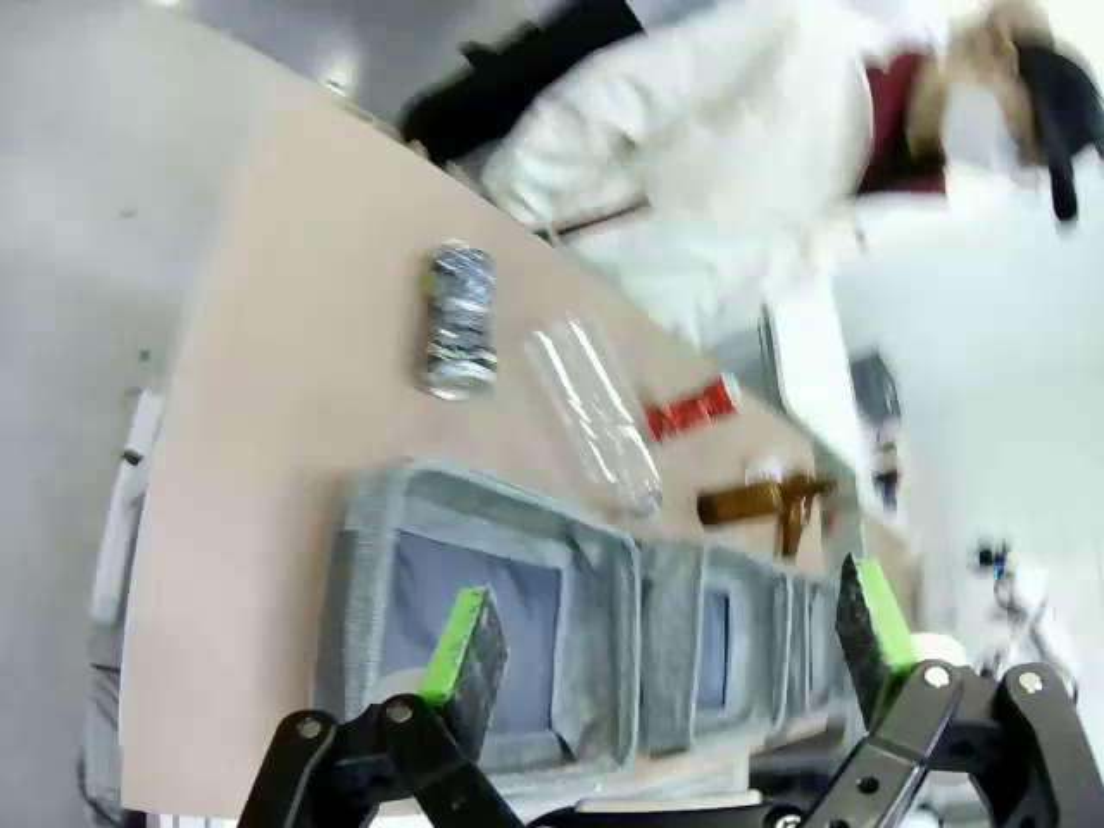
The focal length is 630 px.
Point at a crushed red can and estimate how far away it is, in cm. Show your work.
Position in the image: (718, 401)
Edge pixels: (647, 424), (739, 389)
Span in the image = √((739 − 647)² + (424 − 389)²) = 98 px
Real span ≈ 12.1 cm
Depth = focal length × real span / span in the image = 630 × 12.1 / 98 = 77.8 cm
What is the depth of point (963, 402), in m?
3.001
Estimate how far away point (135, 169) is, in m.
1.128
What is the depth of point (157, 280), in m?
1.141
